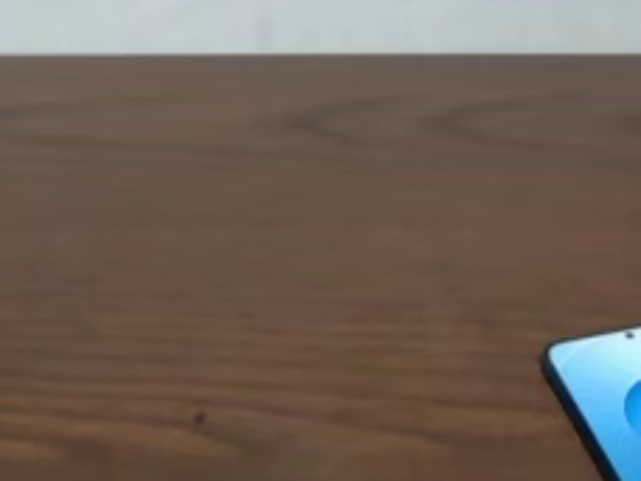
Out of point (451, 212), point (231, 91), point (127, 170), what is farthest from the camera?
point (231, 91)

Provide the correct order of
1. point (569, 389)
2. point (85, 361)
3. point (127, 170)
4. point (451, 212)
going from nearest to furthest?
point (569, 389) → point (85, 361) → point (451, 212) → point (127, 170)

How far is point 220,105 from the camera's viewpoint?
0.546 meters

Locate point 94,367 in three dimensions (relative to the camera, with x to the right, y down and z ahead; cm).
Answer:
(-8.6, 4.8, 36.3)

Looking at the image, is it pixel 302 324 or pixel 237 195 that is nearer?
pixel 302 324

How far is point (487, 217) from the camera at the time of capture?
43.9 cm

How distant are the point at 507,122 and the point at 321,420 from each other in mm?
251

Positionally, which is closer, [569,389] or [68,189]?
[569,389]

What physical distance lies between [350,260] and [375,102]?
0.525 feet

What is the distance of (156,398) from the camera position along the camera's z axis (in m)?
0.348

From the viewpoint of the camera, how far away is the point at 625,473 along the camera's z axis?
0.298 metres

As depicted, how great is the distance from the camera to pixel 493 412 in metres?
0.333

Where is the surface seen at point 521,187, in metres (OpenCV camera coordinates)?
(0.103, -0.027, 0.460)

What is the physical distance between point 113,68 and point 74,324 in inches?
10.21

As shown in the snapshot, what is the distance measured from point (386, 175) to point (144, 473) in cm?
21.4

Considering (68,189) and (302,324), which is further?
(68,189)

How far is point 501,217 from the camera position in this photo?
43.8cm

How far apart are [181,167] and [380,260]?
0.436 feet

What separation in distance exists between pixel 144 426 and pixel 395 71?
322 millimetres

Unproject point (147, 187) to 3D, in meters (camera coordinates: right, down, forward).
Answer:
(-0.086, -0.028, 0.472)

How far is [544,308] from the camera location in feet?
1.248

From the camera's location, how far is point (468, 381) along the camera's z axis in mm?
348

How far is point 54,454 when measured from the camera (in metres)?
0.327
